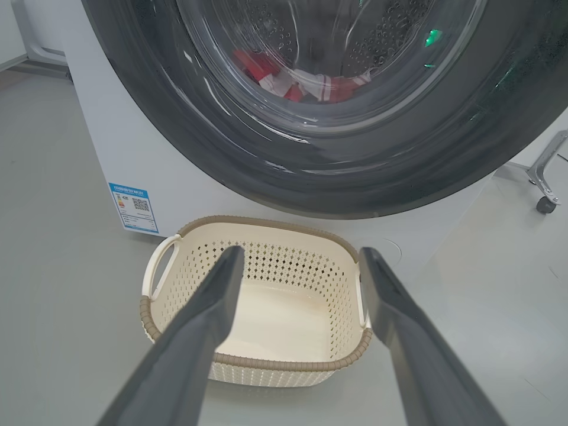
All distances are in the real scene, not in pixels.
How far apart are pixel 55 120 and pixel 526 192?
1.61m

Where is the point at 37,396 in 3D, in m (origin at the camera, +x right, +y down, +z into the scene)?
(-0.330, 0.245, 0.381)

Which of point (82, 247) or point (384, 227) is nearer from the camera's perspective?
point (384, 227)

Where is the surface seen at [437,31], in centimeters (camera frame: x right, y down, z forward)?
(16.9, -20.1, 31.0)

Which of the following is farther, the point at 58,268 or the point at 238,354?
the point at 58,268

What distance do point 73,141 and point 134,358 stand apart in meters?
0.66

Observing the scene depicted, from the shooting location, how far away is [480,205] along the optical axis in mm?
902

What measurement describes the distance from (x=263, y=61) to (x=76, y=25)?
218 mm

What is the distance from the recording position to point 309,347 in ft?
1.57

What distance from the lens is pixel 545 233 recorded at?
0.85 m

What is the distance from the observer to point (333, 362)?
32.4cm

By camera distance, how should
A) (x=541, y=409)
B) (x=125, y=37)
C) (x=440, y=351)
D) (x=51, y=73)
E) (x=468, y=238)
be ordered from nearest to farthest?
(x=440, y=351), (x=125, y=37), (x=541, y=409), (x=468, y=238), (x=51, y=73)

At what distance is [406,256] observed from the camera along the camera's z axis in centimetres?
52.4

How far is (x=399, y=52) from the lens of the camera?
1.137ft

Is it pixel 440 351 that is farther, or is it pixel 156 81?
pixel 156 81

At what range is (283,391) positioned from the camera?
0.43 m

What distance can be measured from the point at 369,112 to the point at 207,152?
214 millimetres

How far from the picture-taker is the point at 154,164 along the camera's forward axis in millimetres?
461

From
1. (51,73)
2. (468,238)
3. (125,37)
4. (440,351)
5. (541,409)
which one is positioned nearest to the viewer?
(440,351)

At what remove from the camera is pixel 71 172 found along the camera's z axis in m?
0.73

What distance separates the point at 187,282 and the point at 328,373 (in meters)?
0.26

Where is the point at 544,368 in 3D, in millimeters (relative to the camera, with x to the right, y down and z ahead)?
(522, 312, 505)

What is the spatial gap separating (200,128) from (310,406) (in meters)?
0.42
